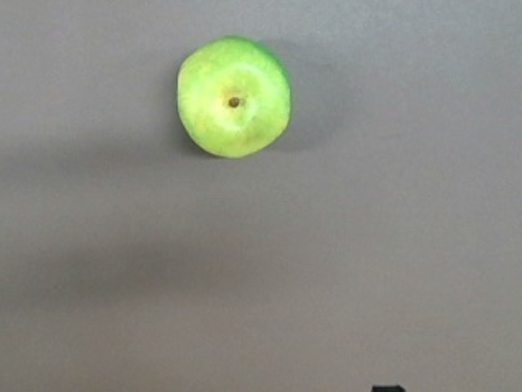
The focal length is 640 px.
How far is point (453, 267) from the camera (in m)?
0.478
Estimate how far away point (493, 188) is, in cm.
46.7
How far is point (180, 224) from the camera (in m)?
0.483
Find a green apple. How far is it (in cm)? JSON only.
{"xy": [234, 94], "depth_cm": 40.0}
